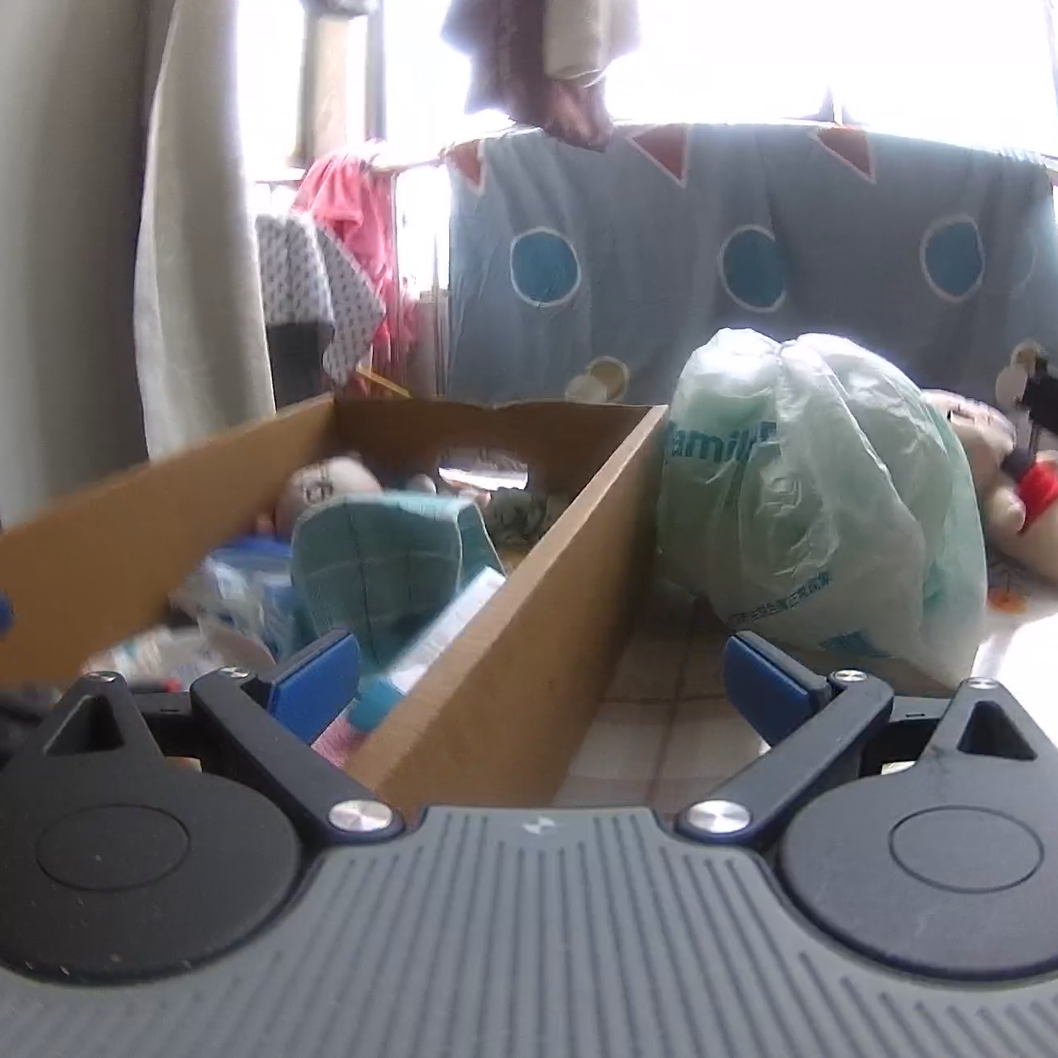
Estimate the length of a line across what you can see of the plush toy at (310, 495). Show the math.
Actual size ≈ 7.5 cm
Edge pixels: (275, 513), (365, 467)
Size in pixels = √((365 - 275)² + (513 - 467)²) = 101 px
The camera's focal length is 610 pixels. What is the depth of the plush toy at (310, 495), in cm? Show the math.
Depth = focal length · actual size / size in pixels = 610 · 7.5 / 101 = 45.3 cm
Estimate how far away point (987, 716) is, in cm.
7.3
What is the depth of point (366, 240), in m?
1.750
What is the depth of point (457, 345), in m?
1.771
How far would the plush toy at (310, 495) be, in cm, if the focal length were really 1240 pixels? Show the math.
Depth = focal length · actual size / size in pixels = 1240 · 7.5 / 101 = 92.1 cm
